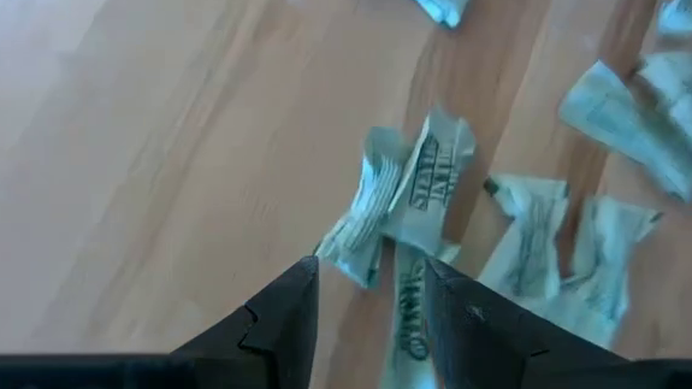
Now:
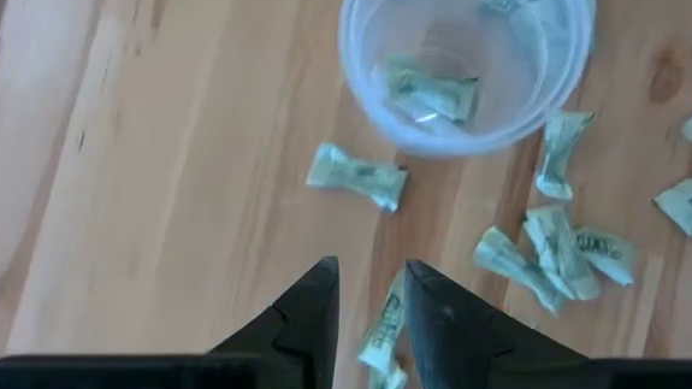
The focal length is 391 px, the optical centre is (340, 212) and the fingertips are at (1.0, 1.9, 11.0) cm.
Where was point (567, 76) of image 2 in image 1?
out of view
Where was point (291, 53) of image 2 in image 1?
out of view
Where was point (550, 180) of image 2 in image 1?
[688, 8]
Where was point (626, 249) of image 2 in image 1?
out of view
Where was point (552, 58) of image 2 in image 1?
out of view
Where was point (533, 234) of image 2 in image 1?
[659, 78]
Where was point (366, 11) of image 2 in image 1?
out of view
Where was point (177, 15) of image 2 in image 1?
out of view
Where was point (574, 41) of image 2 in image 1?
out of view
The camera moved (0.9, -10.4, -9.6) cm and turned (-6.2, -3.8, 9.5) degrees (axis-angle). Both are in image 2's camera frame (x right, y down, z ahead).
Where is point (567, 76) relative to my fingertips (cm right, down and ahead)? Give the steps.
Match in image 1: out of view, so can't triangulate
Depth ≈ 17.4 cm
Right of the camera = (x - centre x) * depth / focal length = (567 - 340) * 17.4 / 391 = 10.1 cm
Down from the camera = (y - centre y) * depth / focal length = (76 - 212) * 17.4 / 391 = -6.1 cm
From the fingertips = (right, down, depth) - fingertips = (10.1, -6.1, 17.4) - (1.0, 1.9, 11.0) = (9.1, -8.0, 6.4) cm
Between the fingers? no
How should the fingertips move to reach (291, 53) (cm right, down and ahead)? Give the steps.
Match in image 1: out of view, so can't triangulate
Depth ≈ 26.1 cm
Right of the camera = (x - centre x) * depth / focal length = (291 - 340) * 26.1 / 391 = -3.3 cm
Down from the camera = (y - centre y) * depth / focal length = (53 - 212) * 26.1 / 391 = -10.6 cm
From the fingertips = (right, down, depth) - fingertips = (-3.3, -10.6, 26.1) - (1.0, 1.9, 11.0) = (-4.3, -12.5, 15.1) cm
Between the fingers? no
